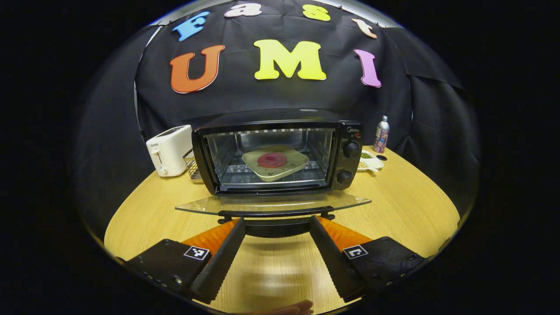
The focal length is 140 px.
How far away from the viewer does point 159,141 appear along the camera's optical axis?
302 mm

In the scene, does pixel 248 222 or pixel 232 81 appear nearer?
pixel 248 222

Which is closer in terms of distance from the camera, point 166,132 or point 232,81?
point 166,132

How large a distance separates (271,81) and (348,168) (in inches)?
19.53

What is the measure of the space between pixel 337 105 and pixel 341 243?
0.64 m

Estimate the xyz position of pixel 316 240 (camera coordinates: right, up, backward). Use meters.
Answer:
(0.037, -0.088, -0.112)

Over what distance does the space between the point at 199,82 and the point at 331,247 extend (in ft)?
2.37

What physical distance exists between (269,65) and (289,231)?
2.129 ft

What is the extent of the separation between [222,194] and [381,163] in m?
0.49

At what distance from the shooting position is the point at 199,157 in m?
0.23

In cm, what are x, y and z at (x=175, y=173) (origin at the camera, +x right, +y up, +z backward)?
(-34.1, -5.1, -37.0)

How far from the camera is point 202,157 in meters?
0.23

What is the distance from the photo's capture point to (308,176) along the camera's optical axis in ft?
1.00

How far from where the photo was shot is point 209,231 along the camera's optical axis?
10.2 centimetres

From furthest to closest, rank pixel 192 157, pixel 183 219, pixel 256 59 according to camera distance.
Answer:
pixel 256 59, pixel 192 157, pixel 183 219

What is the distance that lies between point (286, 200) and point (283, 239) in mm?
109

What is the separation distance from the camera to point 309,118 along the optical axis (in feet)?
0.75

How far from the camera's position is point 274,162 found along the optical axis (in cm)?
33.3

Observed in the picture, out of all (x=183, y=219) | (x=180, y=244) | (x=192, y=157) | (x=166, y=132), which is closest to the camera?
(x=180, y=244)

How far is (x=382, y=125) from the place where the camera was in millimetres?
433

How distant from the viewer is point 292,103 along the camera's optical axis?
549mm

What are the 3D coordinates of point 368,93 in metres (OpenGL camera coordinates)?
(0.464, 0.389, -0.530)

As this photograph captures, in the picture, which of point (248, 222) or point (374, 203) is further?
point (374, 203)
